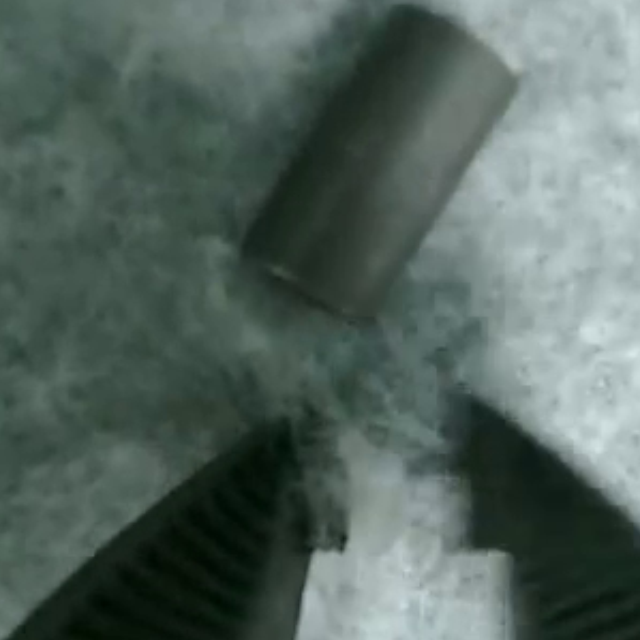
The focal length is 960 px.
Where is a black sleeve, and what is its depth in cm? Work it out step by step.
Location: (382, 157)
Edge pixels: (295, 294), (463, 28)
Size in pixels = √((463 − 295)² + (294 − 28)²) = 315 px
Physical size ≈ 3.5 cm
Depth = focal length × physical size / size in pixels = 960 × 3.5 / 315 = 10.7 cm
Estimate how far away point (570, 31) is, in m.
0.123
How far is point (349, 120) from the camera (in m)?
0.109
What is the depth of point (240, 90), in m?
0.116
